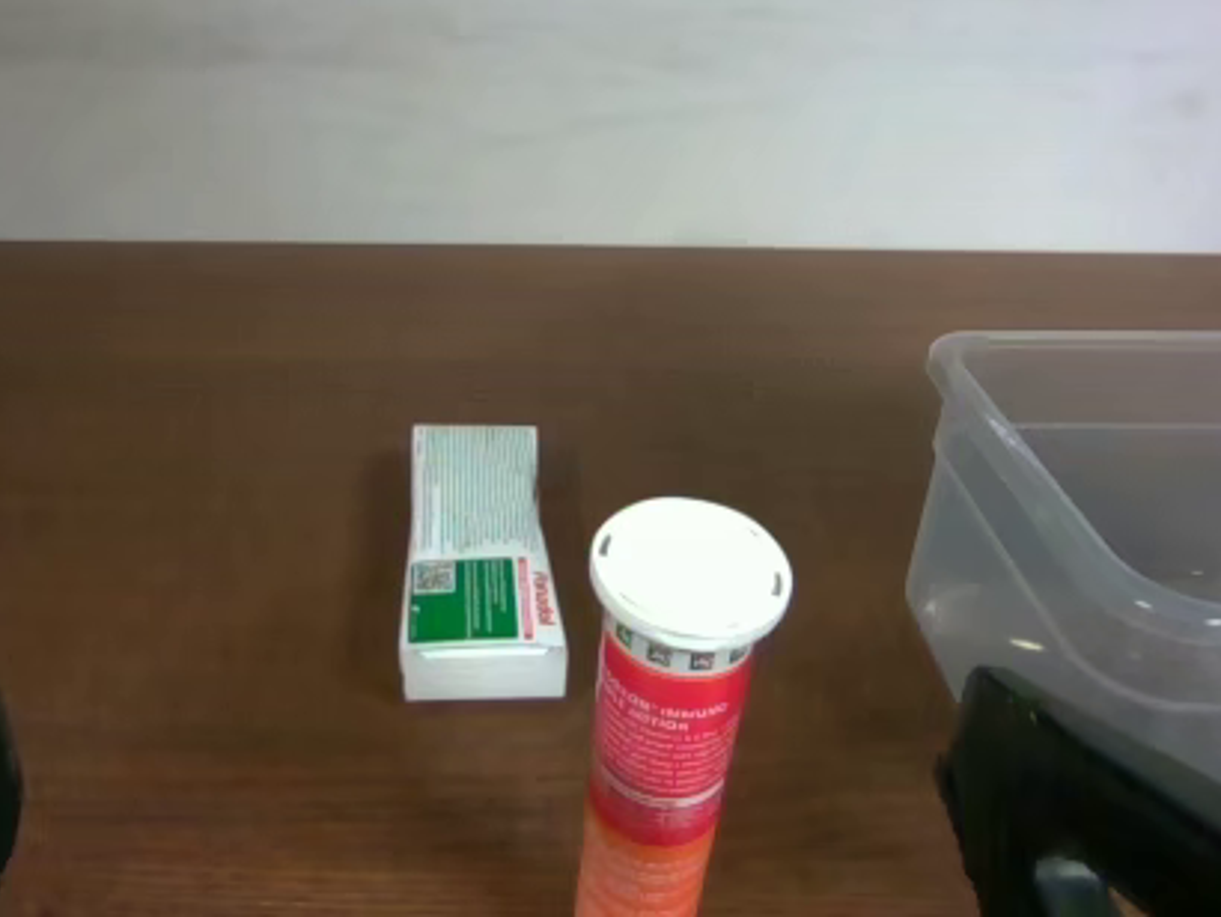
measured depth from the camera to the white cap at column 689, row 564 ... 0.163 meters
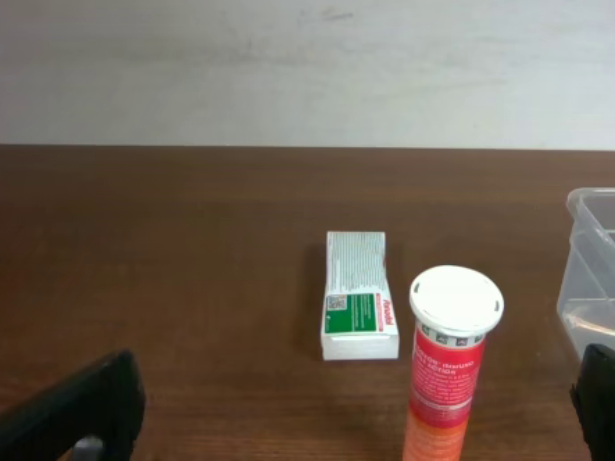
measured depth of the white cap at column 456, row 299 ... 0.162 meters
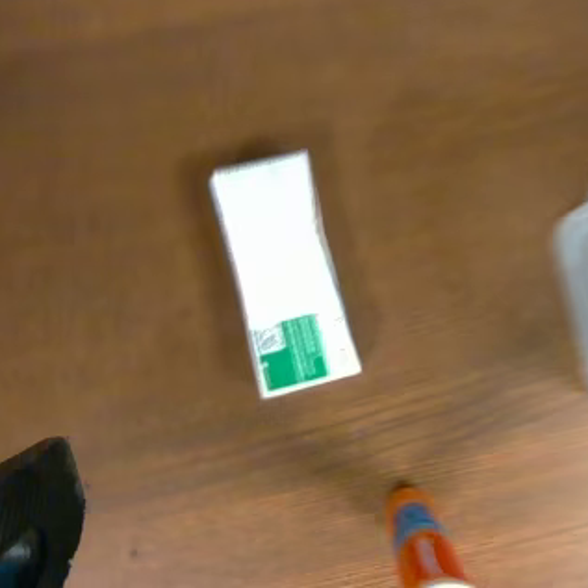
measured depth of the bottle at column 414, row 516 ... 0.292 meters
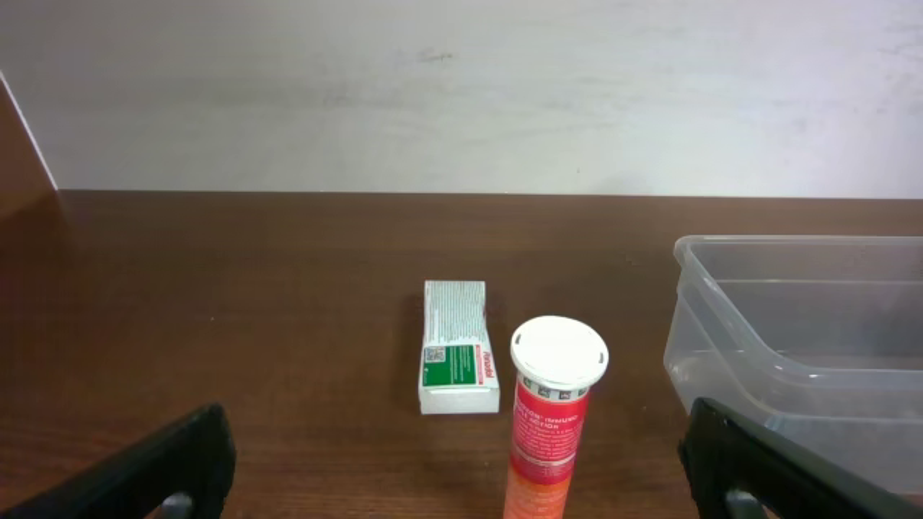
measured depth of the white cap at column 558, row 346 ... 0.164 meters
